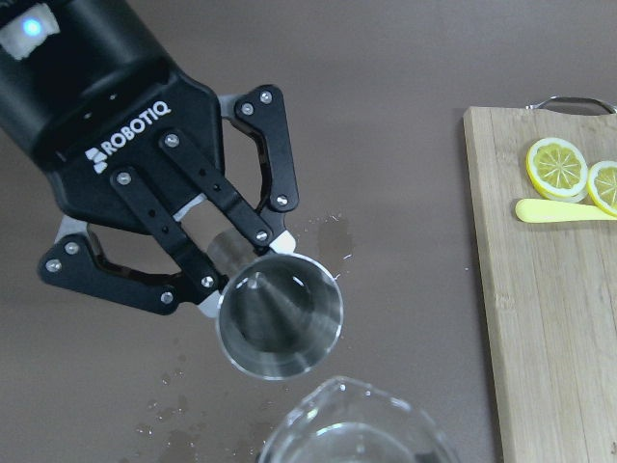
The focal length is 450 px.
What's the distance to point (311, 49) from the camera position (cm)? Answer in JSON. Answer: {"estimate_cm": 44.1}
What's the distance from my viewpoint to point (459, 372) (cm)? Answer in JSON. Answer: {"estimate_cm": 37.8}
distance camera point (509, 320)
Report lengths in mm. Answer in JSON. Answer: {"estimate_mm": 376}
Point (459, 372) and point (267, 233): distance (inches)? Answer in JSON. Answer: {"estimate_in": 9.9}
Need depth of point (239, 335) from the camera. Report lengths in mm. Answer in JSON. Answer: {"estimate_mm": 177}
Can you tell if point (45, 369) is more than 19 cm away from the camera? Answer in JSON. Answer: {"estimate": true}
